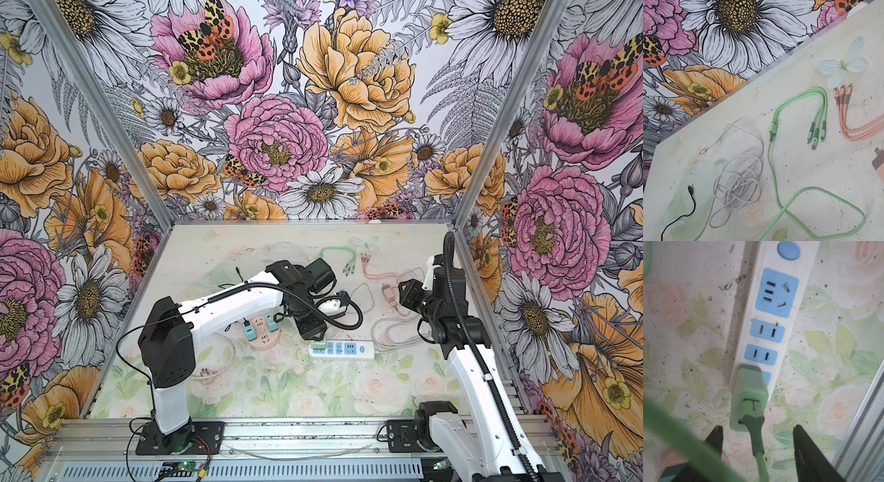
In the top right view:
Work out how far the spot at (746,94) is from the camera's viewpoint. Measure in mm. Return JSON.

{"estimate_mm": 637}

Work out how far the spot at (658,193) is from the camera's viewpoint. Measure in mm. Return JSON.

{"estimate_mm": 775}

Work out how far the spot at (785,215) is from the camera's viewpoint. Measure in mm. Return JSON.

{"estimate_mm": 381}

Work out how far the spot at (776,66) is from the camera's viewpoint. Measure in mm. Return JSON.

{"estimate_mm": 588}

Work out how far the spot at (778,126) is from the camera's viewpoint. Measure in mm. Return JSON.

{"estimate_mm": 491}

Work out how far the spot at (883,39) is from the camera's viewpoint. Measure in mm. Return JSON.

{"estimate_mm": 372}

